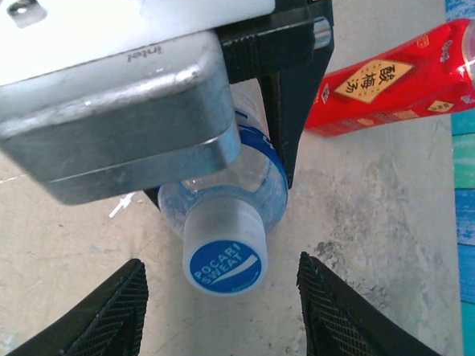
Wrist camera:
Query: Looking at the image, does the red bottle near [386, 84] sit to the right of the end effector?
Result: Yes.
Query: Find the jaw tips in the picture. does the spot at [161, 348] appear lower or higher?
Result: Lower.
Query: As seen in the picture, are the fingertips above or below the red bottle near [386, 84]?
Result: Below.
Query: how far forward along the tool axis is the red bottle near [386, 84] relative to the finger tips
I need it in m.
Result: 0.209 metres.
